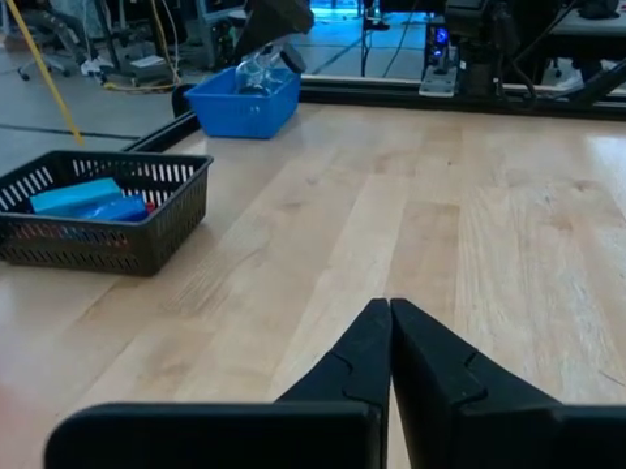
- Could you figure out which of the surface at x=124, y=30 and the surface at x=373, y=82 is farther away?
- The farther one is the surface at x=124, y=30.
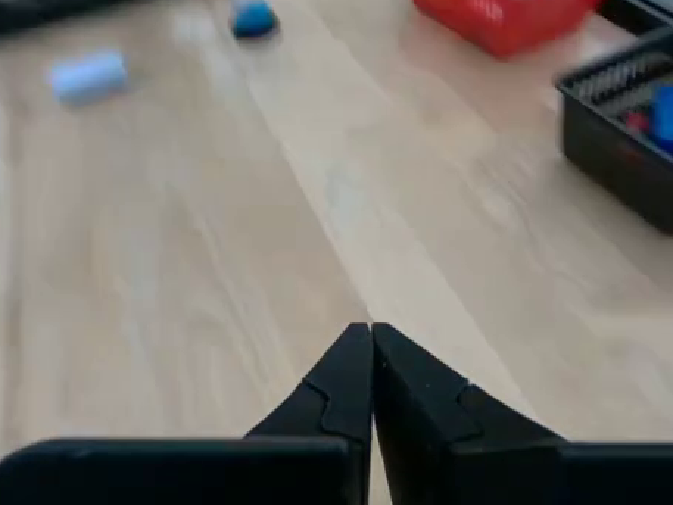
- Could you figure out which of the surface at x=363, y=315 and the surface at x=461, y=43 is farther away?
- The farther one is the surface at x=461, y=43.
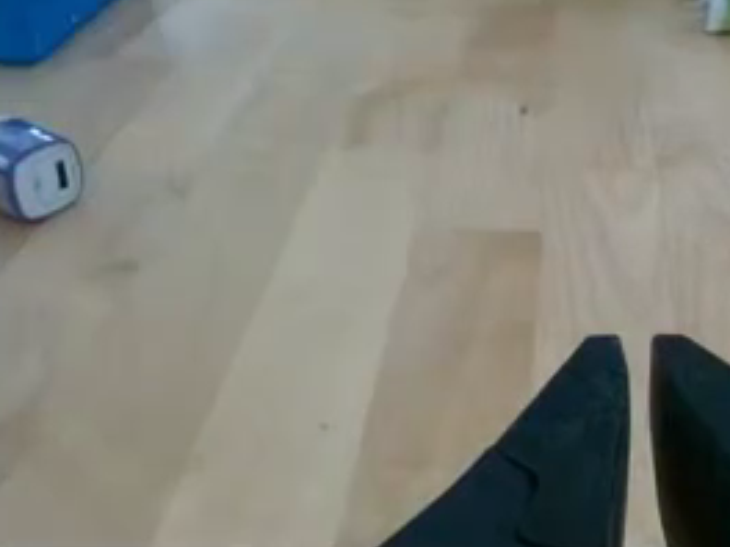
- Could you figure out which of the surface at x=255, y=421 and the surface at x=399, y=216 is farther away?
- The farther one is the surface at x=399, y=216.
